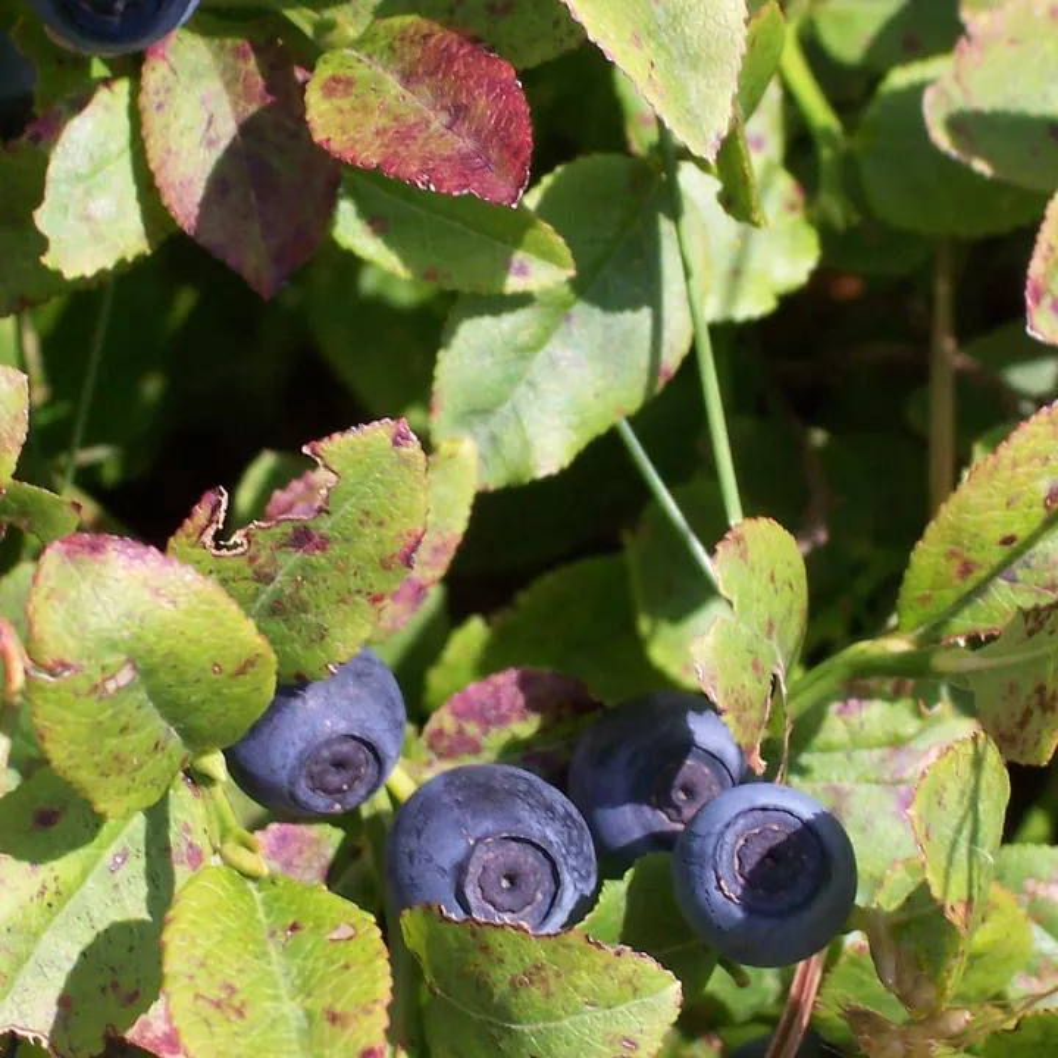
Query: Width of the green leaf seen at (570, 328) please. Tell me briefly.
Result: About 10 mm, judging by the image.
Query: I want to know how far the green leaf seen at (570, 328) is from the blueberry seen at (492, 848). Answer in a sentence.
Result: My estimate is 26 mm.
